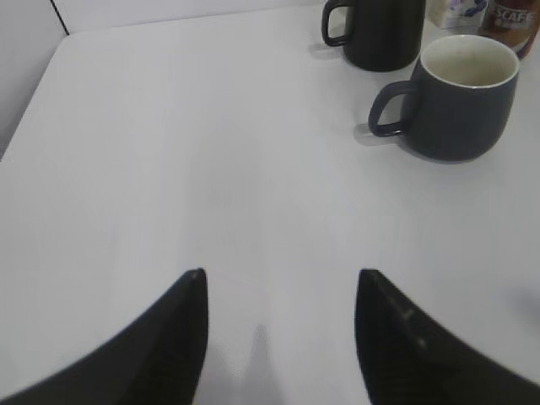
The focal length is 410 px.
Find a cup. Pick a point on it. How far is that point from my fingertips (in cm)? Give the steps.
Where the fingertips would meet: pixel (278, 297), depth ≈ 12.0 cm
Cup: pixel (460, 89), depth ≈ 32.5 cm
Forward = object depth - fingertip depth = 32.5 - 12.0 = 20.5 cm
Right of the fingertips ≈ 14.5 cm
Down from the fingertips ≈ -10.9 cm
Distance = sqrt(forward^2 + right^2 + down^2) = sqrt(20.5^2 + 14.5^2 + (-10.9)^2) = 27.4 cm
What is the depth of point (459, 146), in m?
0.36
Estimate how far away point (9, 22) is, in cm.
49.9
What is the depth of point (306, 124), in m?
0.43
